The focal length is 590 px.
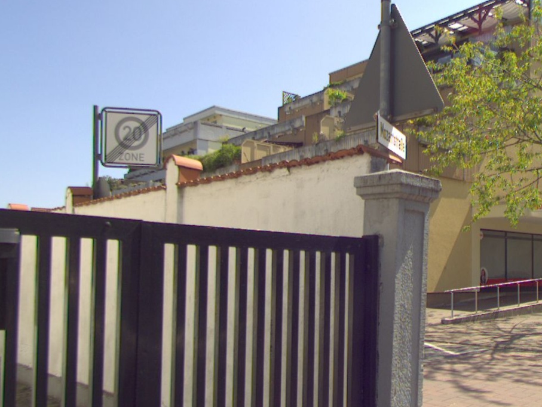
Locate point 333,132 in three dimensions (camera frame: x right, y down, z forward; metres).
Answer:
(2.36, -2.51, 22.04)

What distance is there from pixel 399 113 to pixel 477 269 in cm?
1788

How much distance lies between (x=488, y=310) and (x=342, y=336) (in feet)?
18.0

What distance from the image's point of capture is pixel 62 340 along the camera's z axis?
22.7 ft

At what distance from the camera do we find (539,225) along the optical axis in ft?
74.4

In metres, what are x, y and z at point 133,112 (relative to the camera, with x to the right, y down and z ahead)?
(-1.56, -1.00, 7.23)

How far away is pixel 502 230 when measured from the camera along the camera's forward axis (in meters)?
21.4

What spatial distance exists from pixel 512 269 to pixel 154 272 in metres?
21.7

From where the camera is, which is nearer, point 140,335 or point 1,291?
point 1,291

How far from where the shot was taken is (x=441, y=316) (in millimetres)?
16077

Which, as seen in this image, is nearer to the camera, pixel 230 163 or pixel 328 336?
pixel 328 336

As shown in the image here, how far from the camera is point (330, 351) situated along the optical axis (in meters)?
10.4

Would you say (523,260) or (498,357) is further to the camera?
(523,260)

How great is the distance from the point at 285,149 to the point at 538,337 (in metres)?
13.6

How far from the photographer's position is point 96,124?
706 centimetres

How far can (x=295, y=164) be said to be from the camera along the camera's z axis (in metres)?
3.91

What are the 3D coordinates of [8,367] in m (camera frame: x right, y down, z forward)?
(-3.46, 2.11, 8.23)

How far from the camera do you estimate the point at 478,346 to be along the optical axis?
10647mm

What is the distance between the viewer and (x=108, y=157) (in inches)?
267

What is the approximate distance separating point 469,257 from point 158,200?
16733mm

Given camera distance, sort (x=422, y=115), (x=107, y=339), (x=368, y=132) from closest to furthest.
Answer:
(x=422, y=115), (x=107, y=339), (x=368, y=132)

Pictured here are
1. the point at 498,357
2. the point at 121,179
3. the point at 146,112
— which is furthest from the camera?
the point at 121,179

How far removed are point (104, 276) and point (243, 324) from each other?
85.8 inches
